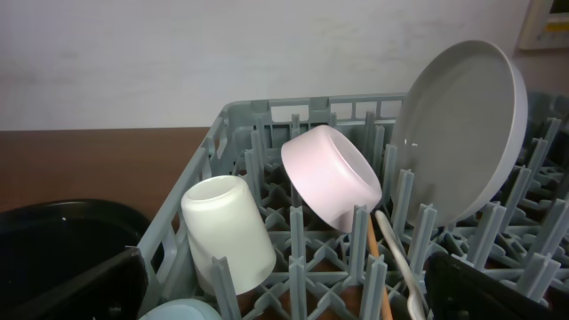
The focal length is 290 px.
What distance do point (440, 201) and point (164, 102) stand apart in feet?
1.851

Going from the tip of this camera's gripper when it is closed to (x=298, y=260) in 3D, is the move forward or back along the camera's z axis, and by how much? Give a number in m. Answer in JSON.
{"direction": "forward", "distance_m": 0.094}

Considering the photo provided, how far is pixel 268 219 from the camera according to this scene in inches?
13.09

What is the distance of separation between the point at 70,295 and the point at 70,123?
77.8cm

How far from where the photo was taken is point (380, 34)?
1.710ft

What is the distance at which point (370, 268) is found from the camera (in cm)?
18.6

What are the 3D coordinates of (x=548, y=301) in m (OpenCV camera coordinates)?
(0.222, 0.119, 0.239)

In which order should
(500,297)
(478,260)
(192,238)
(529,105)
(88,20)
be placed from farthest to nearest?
(88,20) → (529,105) → (478,260) → (192,238) → (500,297)

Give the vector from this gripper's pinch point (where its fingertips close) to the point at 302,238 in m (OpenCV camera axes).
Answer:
(0.018, 0.033, 0.151)

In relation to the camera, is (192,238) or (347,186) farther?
(347,186)

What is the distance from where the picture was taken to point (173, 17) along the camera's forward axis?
0.543m

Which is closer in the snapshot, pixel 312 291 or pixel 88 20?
pixel 312 291

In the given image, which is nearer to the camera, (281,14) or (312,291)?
(312,291)

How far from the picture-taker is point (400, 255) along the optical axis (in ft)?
0.868

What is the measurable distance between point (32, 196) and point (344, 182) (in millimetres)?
490

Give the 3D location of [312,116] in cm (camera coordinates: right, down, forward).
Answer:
(4.9, -7.0, 46.7)

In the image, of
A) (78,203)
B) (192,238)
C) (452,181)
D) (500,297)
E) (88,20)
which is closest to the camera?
(500,297)

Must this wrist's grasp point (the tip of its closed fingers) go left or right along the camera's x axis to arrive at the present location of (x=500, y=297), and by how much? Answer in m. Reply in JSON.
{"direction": "right", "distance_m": 0.050}

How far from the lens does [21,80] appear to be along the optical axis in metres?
0.640

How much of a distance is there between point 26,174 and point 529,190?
789mm

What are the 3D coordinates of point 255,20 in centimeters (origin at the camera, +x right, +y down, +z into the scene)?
(-4.9, -25.7, 53.1)

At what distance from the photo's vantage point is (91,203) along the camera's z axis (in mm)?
386

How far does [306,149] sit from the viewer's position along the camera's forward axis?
27.2cm

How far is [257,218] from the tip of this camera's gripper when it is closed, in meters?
0.158

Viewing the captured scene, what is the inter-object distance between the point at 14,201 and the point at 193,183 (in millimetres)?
364

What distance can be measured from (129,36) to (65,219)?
37.4cm

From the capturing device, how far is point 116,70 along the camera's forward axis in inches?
23.88
